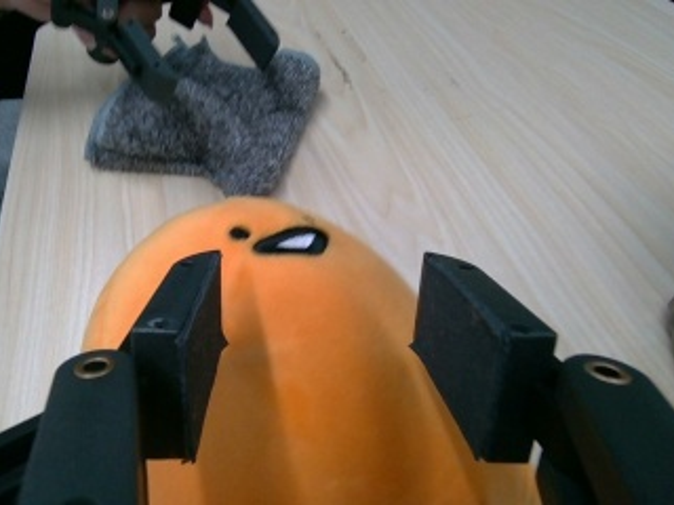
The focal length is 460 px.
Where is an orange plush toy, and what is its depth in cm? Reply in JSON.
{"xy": [329, 432], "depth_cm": 9.4}
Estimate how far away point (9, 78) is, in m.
1.222
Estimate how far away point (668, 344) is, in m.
0.219
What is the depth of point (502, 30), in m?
0.416
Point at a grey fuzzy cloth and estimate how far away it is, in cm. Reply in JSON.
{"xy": [222, 135], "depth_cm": 28.1}
